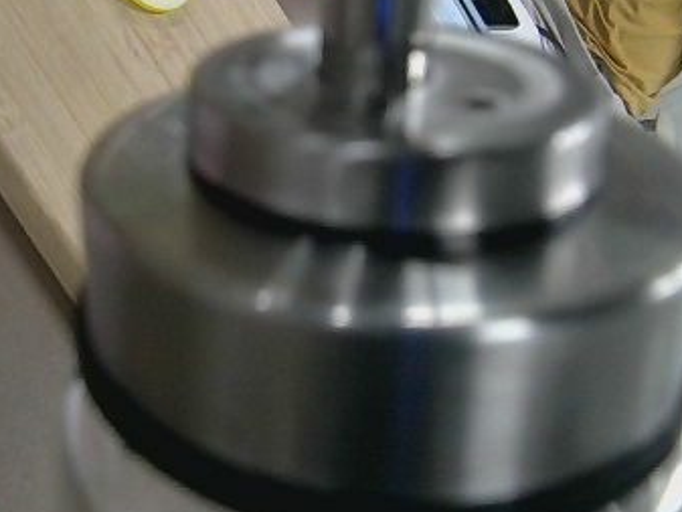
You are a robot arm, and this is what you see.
Find the depth of the spot at pixel column 11, row 393. (Unit: cm) Number only. -> 32.5
distance from camera to the spot at pixel column 537, row 75 in cm? Number only. -> 26.6
Can you estimate how far the spot at pixel column 266, row 268 is from the spot at pixel column 79, row 245 in cm? Number only. -> 16.6
what depth is the spot at pixel column 626, row 41 at
(Unit: cm) Number only. -> 176.9
I want the one farther from the camera, the spot at pixel column 606, row 15 or the spot at pixel column 187, row 209. -> spot at pixel column 606, row 15
Please tell me the depth of the spot at pixel column 266, row 268 as seen from the camera. (Unit: cm) Number only. -> 20.8
What's the depth of the spot at pixel column 79, row 245 in this frame in cm? Number only. -> 35.1
